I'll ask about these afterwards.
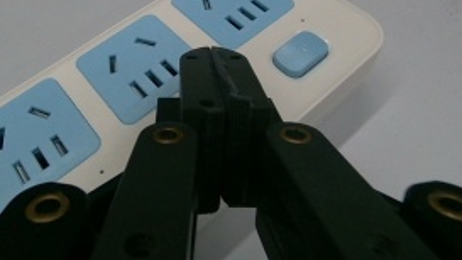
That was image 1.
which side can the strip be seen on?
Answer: Left
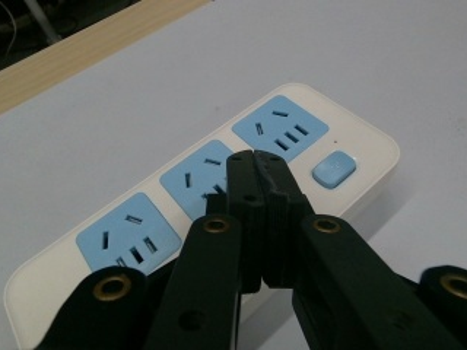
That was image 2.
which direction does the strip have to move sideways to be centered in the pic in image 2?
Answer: Right
